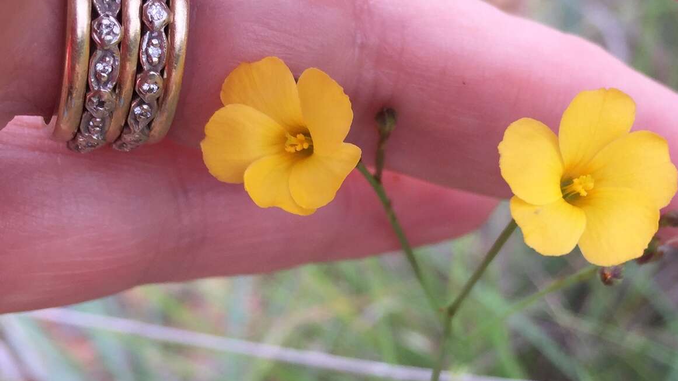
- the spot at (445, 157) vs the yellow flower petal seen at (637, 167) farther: The spot at (445, 157).
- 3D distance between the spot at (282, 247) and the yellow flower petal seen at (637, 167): 5 cm.
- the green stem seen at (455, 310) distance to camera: 12 cm.
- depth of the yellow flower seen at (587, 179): 12 cm.
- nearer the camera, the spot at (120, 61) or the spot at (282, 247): The spot at (120, 61).
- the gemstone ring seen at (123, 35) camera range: 12 cm.
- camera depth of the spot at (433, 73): 14 cm.
